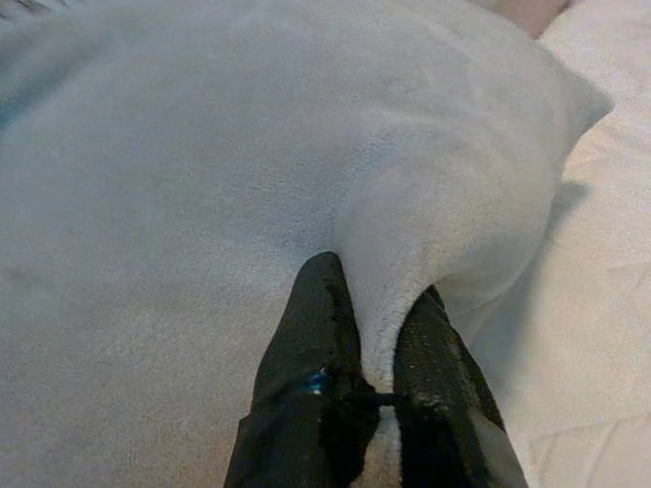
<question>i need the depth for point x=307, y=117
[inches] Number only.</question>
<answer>4.7</answer>
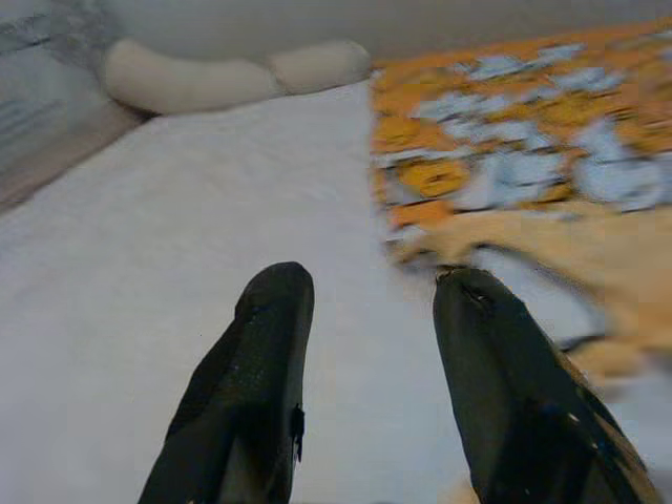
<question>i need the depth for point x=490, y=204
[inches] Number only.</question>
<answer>19.2</answer>
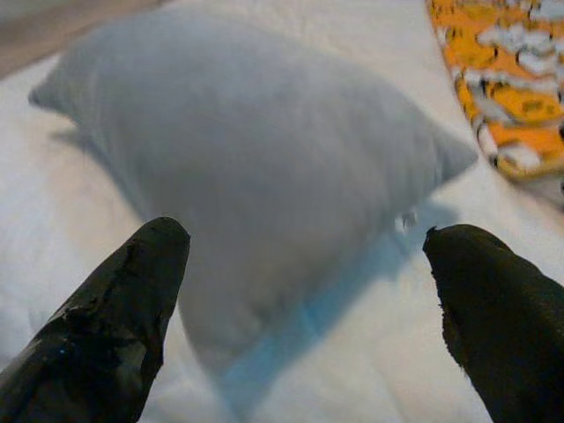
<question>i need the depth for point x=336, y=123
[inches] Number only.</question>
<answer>9.9</answer>
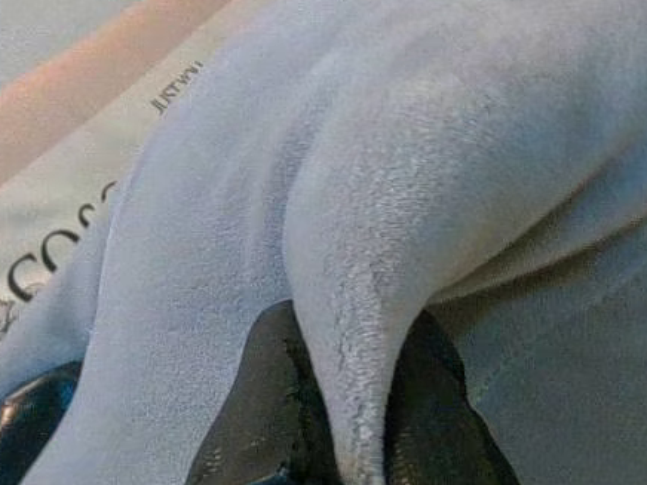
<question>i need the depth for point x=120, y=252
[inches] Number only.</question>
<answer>5.0</answer>
